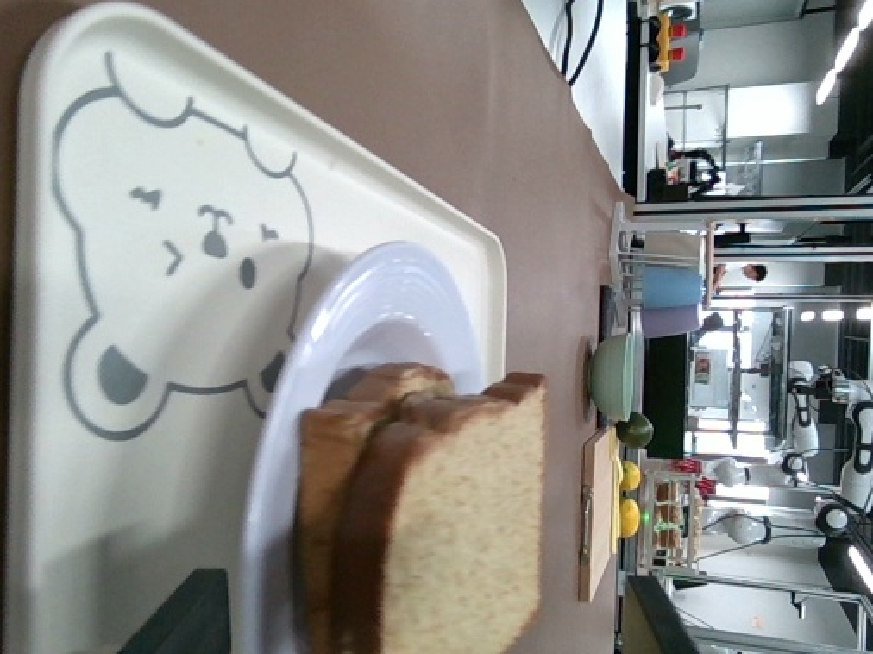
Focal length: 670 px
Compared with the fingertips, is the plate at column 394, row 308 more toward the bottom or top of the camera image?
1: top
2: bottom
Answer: 1
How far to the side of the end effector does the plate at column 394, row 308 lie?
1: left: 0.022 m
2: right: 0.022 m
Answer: 1
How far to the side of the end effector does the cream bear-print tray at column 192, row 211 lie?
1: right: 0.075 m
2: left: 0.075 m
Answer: 2
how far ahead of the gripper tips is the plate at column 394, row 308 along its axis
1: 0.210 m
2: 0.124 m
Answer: 2
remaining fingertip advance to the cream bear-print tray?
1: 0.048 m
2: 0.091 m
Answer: 1
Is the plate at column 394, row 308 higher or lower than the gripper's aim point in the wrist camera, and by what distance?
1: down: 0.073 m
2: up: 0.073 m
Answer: 2
